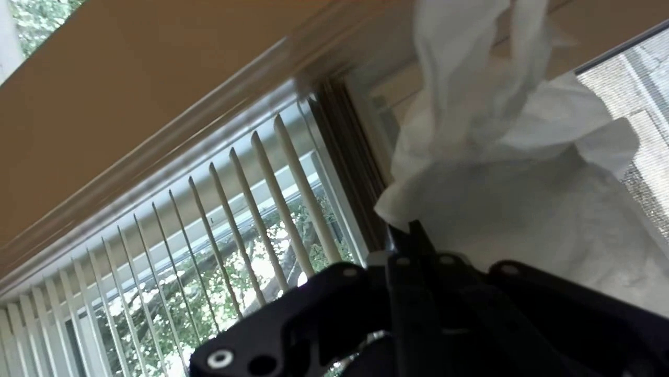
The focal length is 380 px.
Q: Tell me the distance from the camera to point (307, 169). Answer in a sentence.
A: The distance between the camera and point (307, 169) comes out to 0.253 m.
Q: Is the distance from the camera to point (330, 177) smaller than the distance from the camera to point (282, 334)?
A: nope
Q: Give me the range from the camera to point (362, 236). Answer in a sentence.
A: Relative to the camera, point (362, 236) sits at a depth of 0.219 m.
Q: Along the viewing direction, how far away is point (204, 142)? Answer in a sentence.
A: The photo places point (204, 142) at a depth of 0.254 m.
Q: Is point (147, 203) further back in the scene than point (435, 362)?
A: yep
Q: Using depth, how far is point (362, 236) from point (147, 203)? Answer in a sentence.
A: Taking depth into account, point (362, 236) and point (147, 203) are 0.183 m apart.
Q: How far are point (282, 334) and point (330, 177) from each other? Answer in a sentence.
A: The straight-line distance between point (282, 334) and point (330, 177) is 0.152 m.
